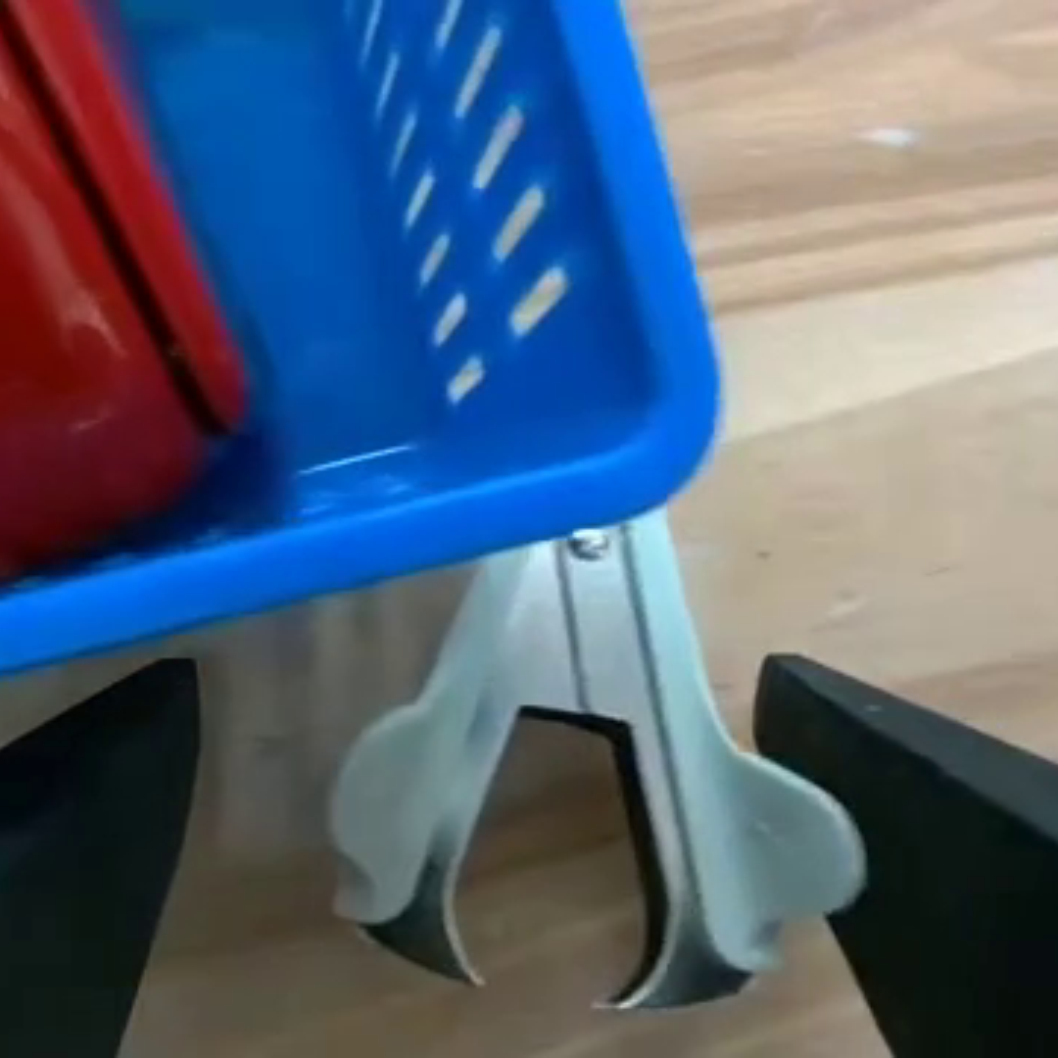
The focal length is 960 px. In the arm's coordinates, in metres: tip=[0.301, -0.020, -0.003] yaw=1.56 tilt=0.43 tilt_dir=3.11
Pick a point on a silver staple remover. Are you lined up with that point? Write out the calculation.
Silver staple remover: pixel (700, 789)
Going straight down, the gripper lands at: (498, 688)
Error right in the picture ~ 0.021 m
Error up in the picture ~ -0.011 m
Picture right, in the arm's axes = (cos(yaw), sin(yaw)) = (cos(1.56), sin(1.56)) = (0.011, 1.000)
Picture up, in the arm's axes = (-sin(yaw), cos(yaw)) = (-1.000, 0.011)
Move = error right * picture right + error up * picture up = 0.021 * (0.011, 1.000) + (-0.011) * (-1.000, 0.011) = (0.011, 0.021) m
Goal = tip + move = (0.301, -0.020) + (0.011, 0.021) = (0.312, 0.001) m
Distance to move = sqrt(0.011**2 + 0.021**2) = 0.024 m
Lined up (within 0.02 m)? 0.024 >= 0.02, so no
